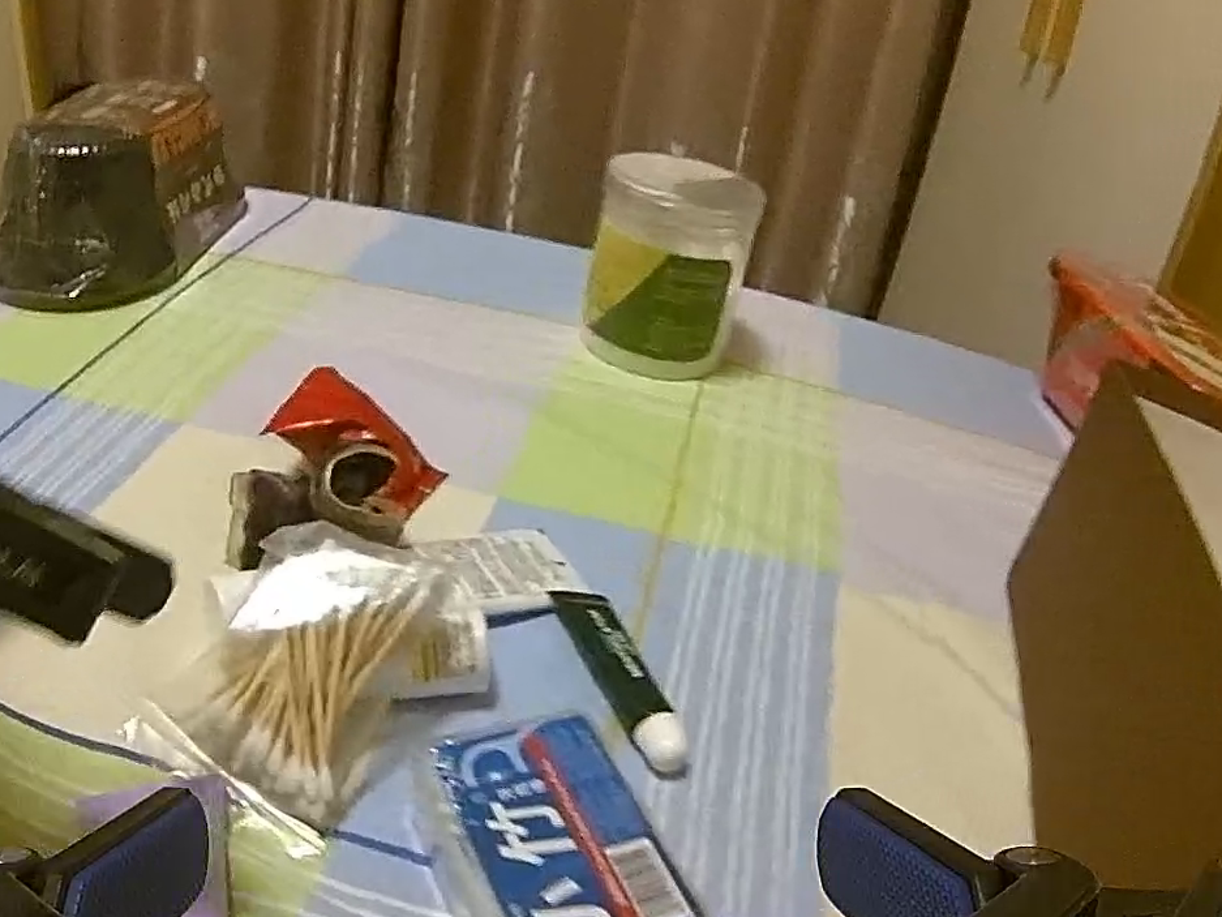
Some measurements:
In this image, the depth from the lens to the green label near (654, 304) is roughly 46.8 cm.
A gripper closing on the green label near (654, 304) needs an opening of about 7.1 cm.
